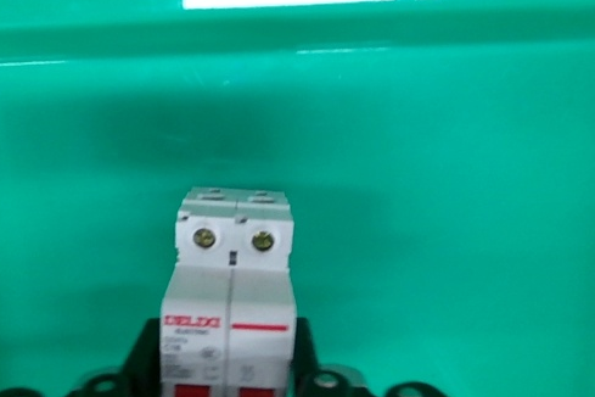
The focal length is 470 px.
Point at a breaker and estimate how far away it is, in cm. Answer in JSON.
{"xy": [228, 314], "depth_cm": 12.8}
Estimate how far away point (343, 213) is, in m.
0.181
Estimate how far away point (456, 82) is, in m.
0.170
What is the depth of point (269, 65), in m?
0.168
